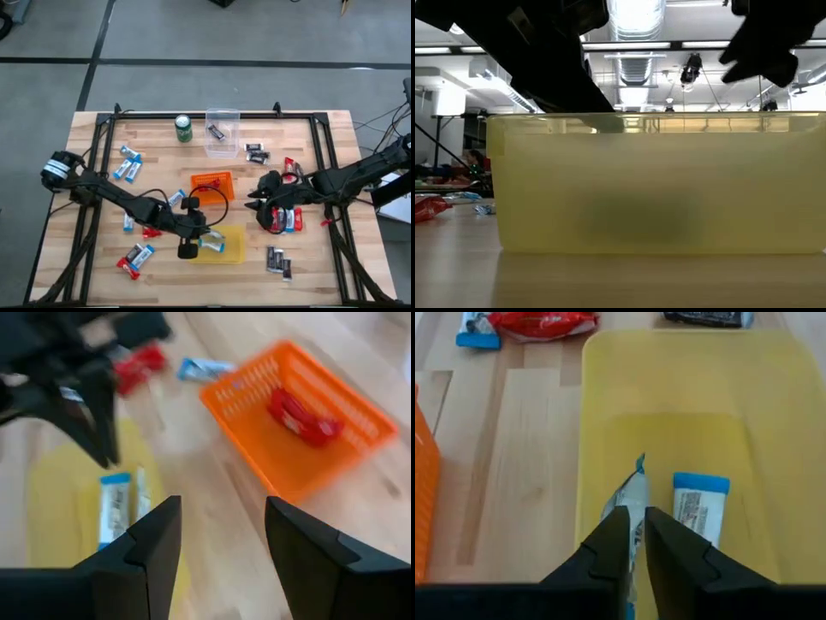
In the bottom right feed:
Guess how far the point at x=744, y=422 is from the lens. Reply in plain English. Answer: The camera is 228 millimeters from the point at x=744, y=422.
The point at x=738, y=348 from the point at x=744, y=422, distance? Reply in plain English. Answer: The distance is about 58 millimeters.
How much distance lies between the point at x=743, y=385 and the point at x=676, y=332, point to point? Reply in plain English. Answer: Close to 65 millimeters.
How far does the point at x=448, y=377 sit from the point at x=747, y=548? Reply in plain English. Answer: That's roughly 252 millimeters.
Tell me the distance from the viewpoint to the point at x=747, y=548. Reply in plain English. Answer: 185 millimeters or so.
